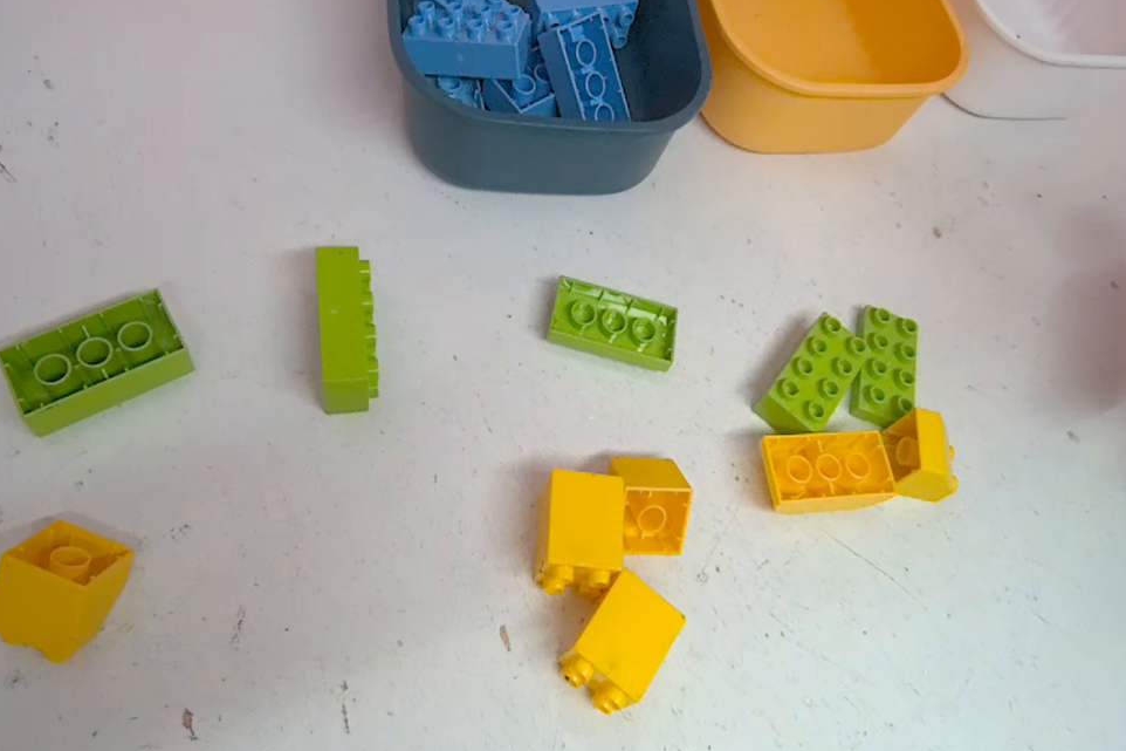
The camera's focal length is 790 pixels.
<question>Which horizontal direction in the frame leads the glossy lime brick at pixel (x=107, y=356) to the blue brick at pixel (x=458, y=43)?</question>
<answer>Right.</answer>
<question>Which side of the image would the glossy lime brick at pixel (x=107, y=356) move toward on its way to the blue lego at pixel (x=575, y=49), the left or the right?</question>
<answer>Right.</answer>
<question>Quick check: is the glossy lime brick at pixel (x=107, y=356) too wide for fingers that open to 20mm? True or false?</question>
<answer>True.</answer>
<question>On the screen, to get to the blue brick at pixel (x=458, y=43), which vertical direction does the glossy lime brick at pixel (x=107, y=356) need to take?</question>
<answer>Up.</answer>
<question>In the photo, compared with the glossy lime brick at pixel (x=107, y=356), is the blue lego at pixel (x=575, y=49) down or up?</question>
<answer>Up.</answer>
